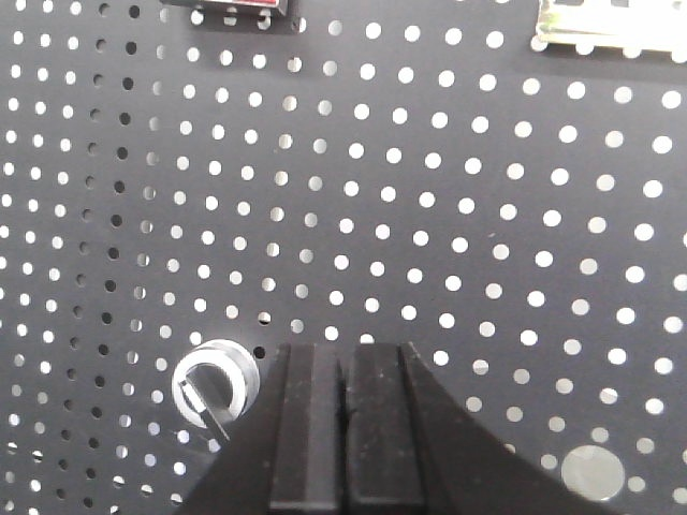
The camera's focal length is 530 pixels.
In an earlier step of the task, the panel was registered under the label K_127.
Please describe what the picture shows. The picture shows a dark gripper in front of a dark grey perforated panel, with a round white knob-like object bearing a grey bar at the left, a pale round object at the lower right, and parts of other objects along the top edge.
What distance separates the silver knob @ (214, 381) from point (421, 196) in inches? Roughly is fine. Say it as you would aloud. five inches
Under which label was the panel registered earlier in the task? The panel was registered under the label K_127.
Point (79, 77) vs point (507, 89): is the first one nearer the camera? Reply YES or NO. NO
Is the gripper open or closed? The gripper appears to be closed, with its dark fingers together.
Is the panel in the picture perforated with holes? Yes, the panel is covered with many holes.
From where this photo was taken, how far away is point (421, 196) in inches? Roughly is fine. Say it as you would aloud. nine inches
